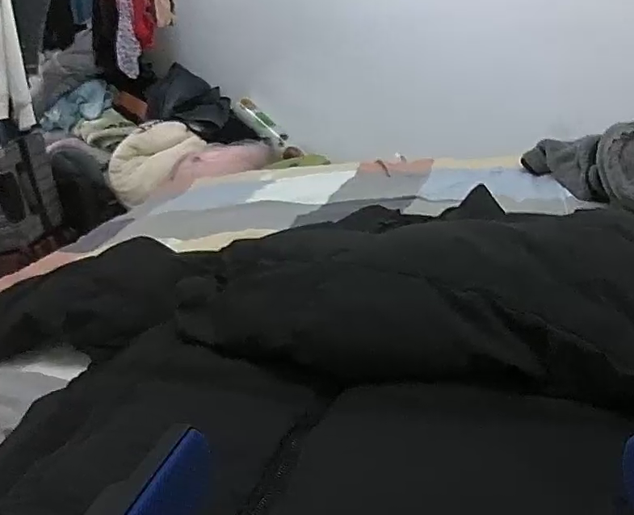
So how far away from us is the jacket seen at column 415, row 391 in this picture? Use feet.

1.0

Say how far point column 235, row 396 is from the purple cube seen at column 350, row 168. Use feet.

purple cube not visible

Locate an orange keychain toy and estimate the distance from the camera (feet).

not in view

